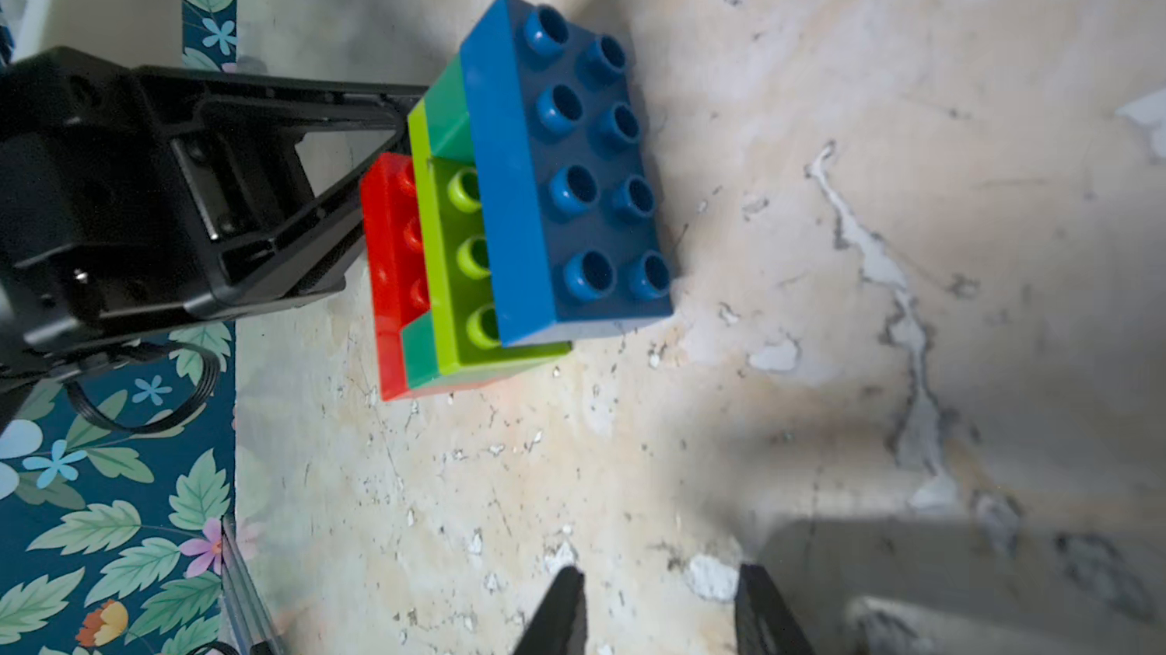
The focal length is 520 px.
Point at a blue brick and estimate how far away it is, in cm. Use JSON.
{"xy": [582, 274], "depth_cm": 9.5}
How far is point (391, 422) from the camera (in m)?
0.23
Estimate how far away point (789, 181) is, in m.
0.09
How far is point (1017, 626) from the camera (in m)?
0.07
